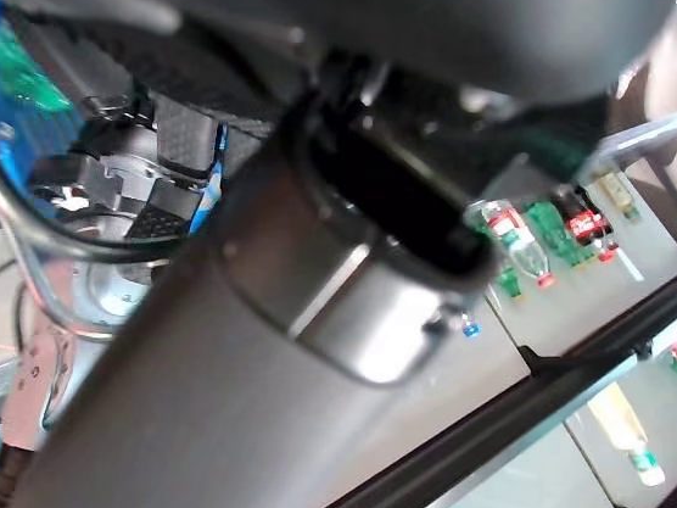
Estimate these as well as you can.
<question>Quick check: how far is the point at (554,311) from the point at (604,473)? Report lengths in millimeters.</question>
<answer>416</answer>
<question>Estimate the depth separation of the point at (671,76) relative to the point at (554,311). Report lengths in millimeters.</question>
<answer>294</answer>
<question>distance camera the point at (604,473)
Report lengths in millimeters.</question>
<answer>899</answer>
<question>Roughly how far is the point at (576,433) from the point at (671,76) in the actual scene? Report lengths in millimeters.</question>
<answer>1293</answer>
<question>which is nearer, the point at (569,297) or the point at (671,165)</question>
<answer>point at (569,297)</answer>
